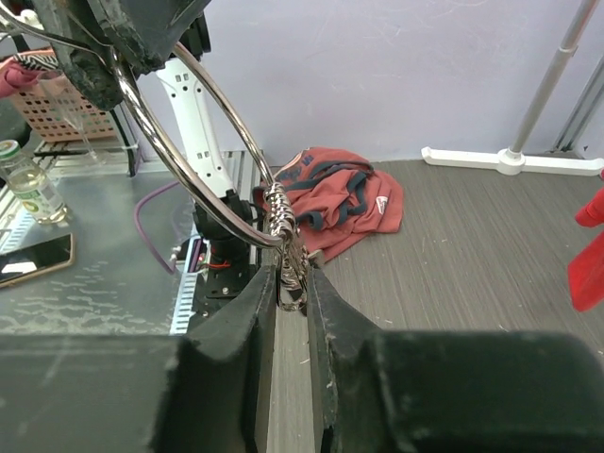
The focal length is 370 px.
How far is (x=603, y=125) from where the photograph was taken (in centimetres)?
78.3

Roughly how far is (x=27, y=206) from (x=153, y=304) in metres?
0.344

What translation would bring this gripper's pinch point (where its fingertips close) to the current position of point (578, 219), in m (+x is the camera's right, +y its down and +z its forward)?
(0.306, -0.030, 0.246)

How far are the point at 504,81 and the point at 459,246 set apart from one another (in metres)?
0.386

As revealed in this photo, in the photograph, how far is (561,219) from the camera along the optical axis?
0.695 metres

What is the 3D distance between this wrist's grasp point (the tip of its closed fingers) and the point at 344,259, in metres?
0.514

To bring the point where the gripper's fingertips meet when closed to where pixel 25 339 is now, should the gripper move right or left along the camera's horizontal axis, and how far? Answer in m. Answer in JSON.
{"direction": "left", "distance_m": 0.024}

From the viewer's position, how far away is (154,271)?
65.2cm

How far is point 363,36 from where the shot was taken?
2.314ft

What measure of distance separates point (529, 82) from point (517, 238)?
353 mm

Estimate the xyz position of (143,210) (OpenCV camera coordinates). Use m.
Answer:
(-0.314, -0.041, 0.759)

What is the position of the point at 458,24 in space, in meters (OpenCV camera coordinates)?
(0.303, -0.388, 0.689)

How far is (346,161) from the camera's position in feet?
2.366

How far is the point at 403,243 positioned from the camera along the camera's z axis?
0.673 meters

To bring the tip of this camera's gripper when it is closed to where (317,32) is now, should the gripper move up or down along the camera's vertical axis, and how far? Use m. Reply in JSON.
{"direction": "up", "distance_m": 0.394}

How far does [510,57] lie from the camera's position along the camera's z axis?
733mm

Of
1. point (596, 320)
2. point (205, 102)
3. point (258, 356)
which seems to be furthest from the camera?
point (596, 320)

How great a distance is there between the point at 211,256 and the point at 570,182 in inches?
29.14

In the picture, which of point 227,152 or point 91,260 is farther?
point 227,152

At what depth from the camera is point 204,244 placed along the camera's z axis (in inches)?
27.18

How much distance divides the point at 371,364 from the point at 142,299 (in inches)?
25.18

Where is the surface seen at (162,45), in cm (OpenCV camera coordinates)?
(-3.1, -4.3, 8.6)

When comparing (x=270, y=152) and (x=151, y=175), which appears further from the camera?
(x=270, y=152)

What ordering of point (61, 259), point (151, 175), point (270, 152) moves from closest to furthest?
point (61, 259)
point (151, 175)
point (270, 152)

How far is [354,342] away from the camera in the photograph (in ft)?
0.248

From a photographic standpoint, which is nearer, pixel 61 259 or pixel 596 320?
pixel 596 320

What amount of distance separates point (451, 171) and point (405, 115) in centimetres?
16.1
